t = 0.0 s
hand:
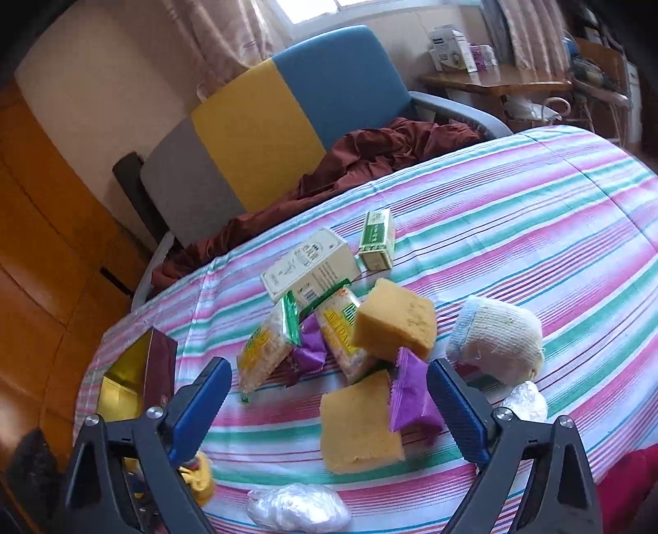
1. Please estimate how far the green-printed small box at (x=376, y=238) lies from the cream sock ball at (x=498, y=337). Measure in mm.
about 166mm
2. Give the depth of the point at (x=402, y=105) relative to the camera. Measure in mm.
about 708mm
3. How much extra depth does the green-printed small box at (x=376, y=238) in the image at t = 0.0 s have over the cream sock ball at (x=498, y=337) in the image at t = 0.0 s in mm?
about 128mm
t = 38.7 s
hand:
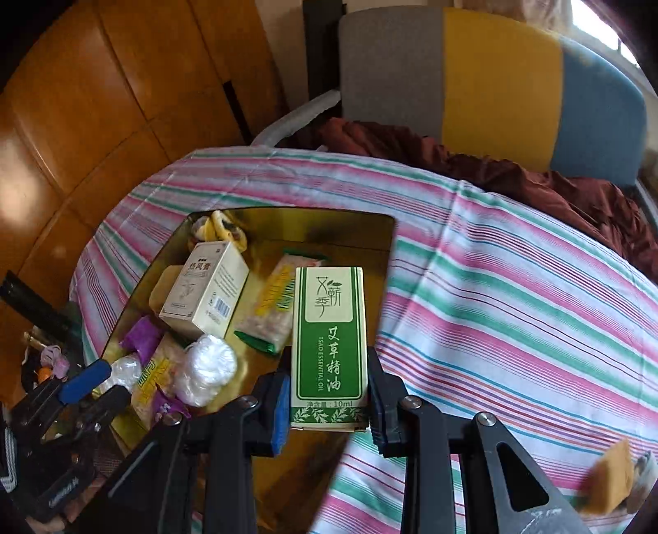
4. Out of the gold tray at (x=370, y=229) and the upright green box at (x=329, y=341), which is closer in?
the upright green box
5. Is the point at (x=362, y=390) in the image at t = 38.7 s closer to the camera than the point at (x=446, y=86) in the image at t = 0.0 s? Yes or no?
yes
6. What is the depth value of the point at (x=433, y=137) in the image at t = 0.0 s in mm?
about 473mm
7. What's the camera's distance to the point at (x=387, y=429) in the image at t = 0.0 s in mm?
about 142mm
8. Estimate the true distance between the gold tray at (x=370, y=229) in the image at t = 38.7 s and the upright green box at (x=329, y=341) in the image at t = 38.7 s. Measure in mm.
about 155mm
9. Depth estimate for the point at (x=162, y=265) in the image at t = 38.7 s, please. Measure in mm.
about 276mm
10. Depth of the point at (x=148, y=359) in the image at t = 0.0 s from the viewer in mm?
about 290mm
